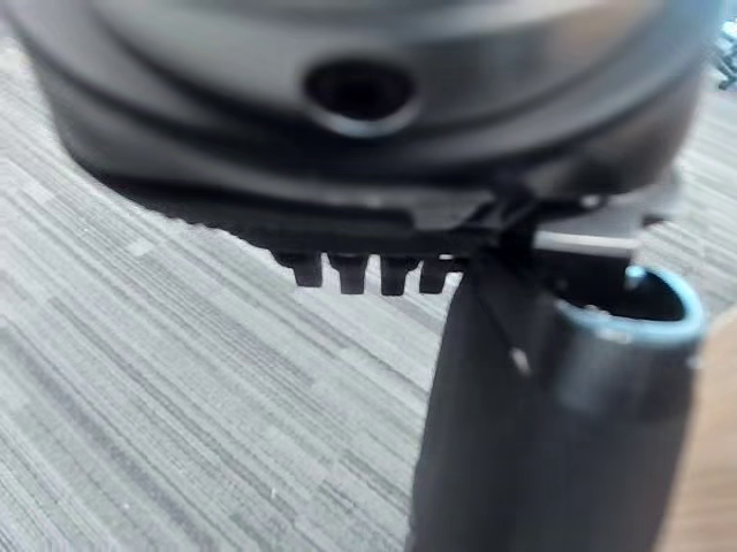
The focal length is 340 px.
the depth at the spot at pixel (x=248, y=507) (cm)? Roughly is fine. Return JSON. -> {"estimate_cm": 39}
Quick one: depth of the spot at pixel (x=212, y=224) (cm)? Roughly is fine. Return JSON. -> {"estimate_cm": 6}
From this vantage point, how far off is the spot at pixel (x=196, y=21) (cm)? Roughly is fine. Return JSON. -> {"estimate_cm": 4}
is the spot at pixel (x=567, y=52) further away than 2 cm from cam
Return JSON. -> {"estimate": true}
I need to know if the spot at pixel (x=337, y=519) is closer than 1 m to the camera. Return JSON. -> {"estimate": true}
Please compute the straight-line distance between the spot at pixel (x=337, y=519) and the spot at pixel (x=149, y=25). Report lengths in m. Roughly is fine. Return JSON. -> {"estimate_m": 0.47}
